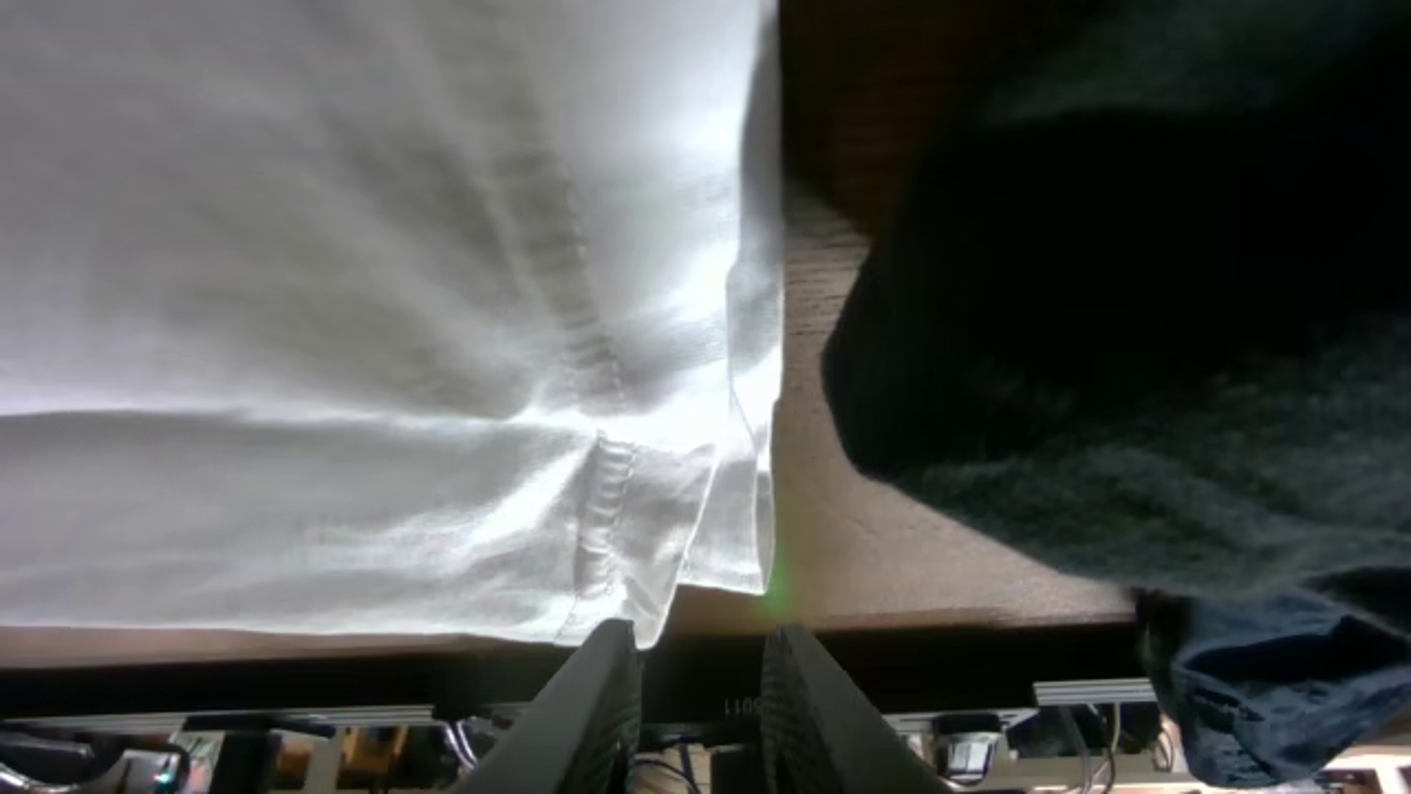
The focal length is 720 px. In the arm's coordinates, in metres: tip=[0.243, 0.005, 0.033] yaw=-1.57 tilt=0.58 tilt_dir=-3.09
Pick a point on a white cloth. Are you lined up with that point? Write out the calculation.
White cloth: at (389, 221)
Where the gripper would land: (692, 414)
Gap right in the picture ≈ -0.035 m
Gap up in the picture ≈ 0.038 m
Picture right, in the arm's axes = (cos(yaw), sin(yaw)) = (cos(-1.57), sin(-1.57)) = (0.001, -1.000)
Picture up, in the arm's axes = (-sin(yaw), cos(yaw)) = (1.000, 0.001)
Move = gap right · picture right + gap up · picture up = -0.035 · (0.001, -1.000) + 0.038 · (1.000, 0.001) = (0.038, 0.035) m
New position = tip + move = (0.243, 0.005) + (0.038, 0.035) = (0.281, 0.040) m
Length of the move = √(0.038² + 0.035²) = 0.052 m
Lined up (within 0.02 m)? 0.052 ≥ 0.02, so no
